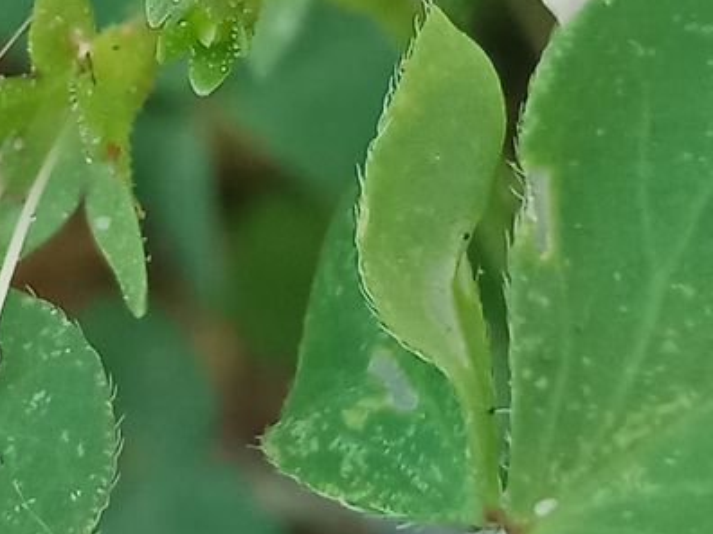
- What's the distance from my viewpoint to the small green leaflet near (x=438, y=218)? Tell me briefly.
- From the lens, the small green leaflet near (x=438, y=218) is about 3.8 inches away.
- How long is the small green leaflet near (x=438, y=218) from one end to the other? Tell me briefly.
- Measured end to end, the small green leaflet near (x=438, y=218) is approximately 0.6 inches.
